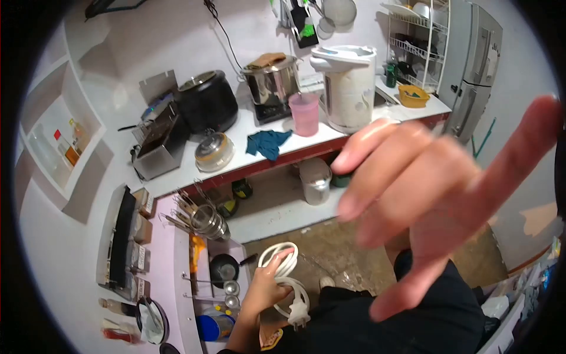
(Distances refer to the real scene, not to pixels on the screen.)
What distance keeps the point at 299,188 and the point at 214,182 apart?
823 millimetres

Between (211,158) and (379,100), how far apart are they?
3.177 ft

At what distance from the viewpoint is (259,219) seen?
150.7 centimetres

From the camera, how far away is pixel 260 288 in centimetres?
28.6

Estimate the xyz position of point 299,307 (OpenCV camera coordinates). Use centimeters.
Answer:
(1.1, 17.4, 19.0)

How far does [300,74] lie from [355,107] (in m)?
0.705

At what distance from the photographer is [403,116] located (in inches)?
30.89

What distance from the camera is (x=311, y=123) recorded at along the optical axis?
694 millimetres

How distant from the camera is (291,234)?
4.714 ft

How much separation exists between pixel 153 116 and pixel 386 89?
4.663 feet

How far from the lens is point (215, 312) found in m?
0.791

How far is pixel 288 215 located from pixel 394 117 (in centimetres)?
108.5

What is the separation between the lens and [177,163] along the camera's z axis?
0.826 m

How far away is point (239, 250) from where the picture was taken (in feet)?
4.266

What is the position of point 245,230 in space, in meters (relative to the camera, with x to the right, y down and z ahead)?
(-0.381, 0.472, 1.429)

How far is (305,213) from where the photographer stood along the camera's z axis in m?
1.463

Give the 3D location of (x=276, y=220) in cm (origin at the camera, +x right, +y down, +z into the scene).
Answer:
(-11.5, 38.8, 147.0)

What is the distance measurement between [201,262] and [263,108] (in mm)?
980
